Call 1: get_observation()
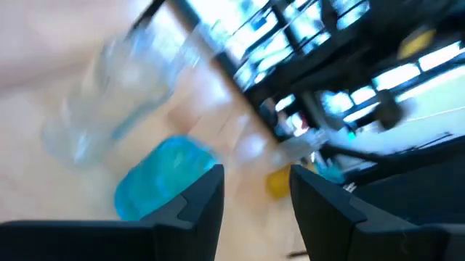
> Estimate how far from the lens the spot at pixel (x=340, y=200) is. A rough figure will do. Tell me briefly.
7 cm or so.
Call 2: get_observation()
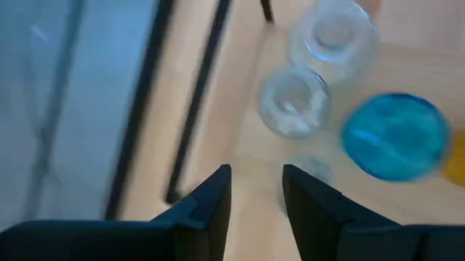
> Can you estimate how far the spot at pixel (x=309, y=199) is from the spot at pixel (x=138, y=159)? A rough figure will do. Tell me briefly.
35 cm or so.
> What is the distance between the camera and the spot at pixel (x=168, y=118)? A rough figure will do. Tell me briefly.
Depth: 36 cm.
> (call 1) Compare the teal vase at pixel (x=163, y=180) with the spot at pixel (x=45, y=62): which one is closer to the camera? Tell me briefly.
Going with the teal vase at pixel (x=163, y=180).
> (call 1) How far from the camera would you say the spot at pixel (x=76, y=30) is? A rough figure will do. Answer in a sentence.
It's 32 cm away.
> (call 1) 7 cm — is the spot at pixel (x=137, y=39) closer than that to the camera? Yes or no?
No.
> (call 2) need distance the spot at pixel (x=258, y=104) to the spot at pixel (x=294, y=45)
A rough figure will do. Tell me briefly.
Roughly 8 cm in a straight line.
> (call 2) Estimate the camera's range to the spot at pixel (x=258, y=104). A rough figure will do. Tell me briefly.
About 29 cm from the camera.
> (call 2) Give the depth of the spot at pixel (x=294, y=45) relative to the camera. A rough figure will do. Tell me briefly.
Estimated at 28 cm.
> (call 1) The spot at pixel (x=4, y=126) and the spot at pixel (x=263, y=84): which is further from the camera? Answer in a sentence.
I think the spot at pixel (x=263, y=84).
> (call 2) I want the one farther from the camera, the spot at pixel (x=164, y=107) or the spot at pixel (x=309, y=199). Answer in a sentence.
That would be the spot at pixel (x=164, y=107).
